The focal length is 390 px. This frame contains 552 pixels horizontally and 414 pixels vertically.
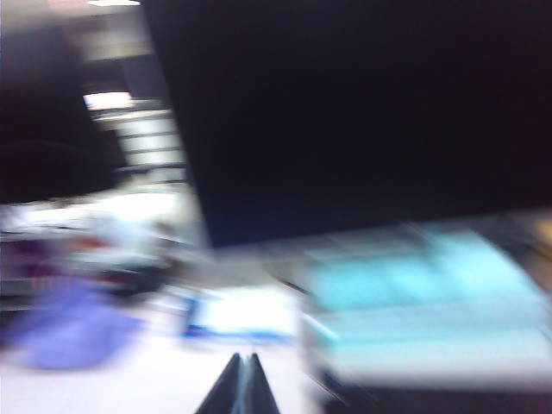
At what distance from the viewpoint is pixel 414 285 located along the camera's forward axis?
1.656 feet

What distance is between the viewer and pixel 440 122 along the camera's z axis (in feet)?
1.328

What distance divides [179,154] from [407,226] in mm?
269

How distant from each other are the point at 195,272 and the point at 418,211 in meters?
0.431

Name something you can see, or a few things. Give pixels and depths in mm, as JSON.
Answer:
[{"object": "stacked books", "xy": [423, 328], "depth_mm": 433}, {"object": "rag", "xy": [73, 331], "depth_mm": 634}]

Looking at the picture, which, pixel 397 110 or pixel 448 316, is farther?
pixel 448 316

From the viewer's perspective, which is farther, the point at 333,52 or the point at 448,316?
the point at 448,316

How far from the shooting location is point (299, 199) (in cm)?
44.6

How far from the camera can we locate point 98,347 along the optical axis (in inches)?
23.59

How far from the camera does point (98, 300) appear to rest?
691 millimetres

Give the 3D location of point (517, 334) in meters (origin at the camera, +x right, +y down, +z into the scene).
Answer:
(0.248, 0.135, 0.413)

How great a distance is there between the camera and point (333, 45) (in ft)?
1.254

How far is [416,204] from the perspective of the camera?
441 mm

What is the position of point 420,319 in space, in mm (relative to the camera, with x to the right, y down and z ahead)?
(157, 128, 443)

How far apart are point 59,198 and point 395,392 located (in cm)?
71.0

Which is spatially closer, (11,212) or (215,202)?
(215,202)

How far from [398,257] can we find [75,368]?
519mm

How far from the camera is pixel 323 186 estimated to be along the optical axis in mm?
439
